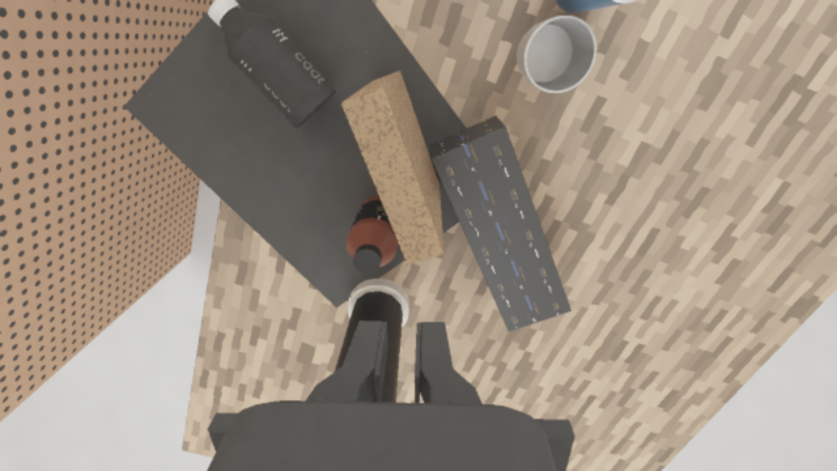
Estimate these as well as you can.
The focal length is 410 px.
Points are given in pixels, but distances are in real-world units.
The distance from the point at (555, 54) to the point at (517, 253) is 229 millimetres.
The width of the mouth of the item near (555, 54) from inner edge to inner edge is 66 millimetres.
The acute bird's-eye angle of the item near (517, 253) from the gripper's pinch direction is 66°.
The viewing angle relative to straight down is 26°.
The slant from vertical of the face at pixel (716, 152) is 90°.
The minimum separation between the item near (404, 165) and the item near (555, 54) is 124 millimetres.
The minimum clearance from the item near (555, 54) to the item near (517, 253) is 48 millimetres.
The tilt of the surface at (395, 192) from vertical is 90°.
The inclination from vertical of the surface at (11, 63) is 0°.
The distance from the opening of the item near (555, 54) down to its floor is 58 millimetres.
